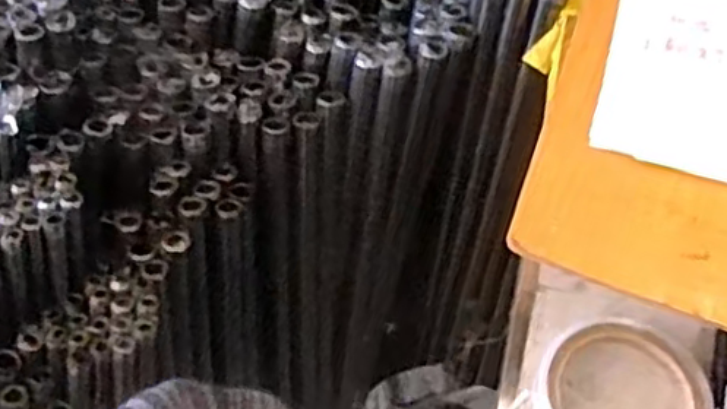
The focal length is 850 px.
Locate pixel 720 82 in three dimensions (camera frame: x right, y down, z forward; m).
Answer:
(0.200, -0.069, 0.501)

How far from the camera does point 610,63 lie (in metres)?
0.506

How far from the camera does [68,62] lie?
699 mm

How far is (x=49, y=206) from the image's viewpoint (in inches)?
23.45

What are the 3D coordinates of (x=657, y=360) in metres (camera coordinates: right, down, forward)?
(0.176, 0.094, 0.534)

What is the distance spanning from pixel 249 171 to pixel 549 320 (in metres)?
0.289

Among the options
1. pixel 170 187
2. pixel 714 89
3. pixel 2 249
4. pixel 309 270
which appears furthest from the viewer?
pixel 309 270

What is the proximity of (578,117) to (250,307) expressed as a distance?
374 mm

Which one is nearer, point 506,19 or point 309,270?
point 506,19

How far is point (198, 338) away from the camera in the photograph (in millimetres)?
702

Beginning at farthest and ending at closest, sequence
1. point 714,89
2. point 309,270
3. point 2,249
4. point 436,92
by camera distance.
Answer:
point 309,270 → point 436,92 → point 2,249 → point 714,89

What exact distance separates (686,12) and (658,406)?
0.234m

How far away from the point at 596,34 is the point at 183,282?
0.349m

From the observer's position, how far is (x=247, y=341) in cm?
77.2

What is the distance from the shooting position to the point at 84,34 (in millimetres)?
722

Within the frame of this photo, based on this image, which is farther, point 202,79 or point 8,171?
point 202,79

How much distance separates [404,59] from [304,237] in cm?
19.0

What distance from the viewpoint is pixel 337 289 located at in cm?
84.3

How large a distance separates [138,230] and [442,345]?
44.7 cm

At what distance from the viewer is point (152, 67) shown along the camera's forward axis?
723mm

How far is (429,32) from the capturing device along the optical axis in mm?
713

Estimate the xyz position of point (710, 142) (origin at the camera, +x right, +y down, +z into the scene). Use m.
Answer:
(0.188, -0.034, 0.484)

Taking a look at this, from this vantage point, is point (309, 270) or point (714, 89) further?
point (309, 270)
